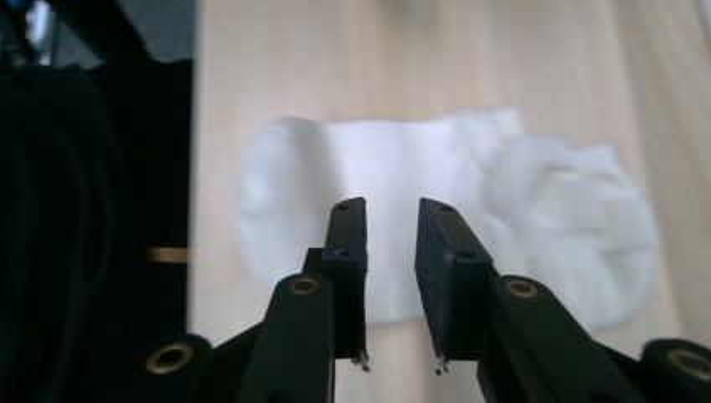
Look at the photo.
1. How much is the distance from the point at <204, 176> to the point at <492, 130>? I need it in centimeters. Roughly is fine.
Just about 14 centimeters.
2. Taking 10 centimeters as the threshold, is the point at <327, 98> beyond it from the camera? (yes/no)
Yes
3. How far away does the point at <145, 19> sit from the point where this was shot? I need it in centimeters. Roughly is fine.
I'd say 102 centimeters.
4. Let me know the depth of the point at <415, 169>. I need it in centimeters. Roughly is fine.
About 16 centimeters from the camera.
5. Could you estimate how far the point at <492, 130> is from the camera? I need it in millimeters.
It's about 164 millimeters away.
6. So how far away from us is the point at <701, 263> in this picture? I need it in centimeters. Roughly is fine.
About 14 centimeters from the camera.
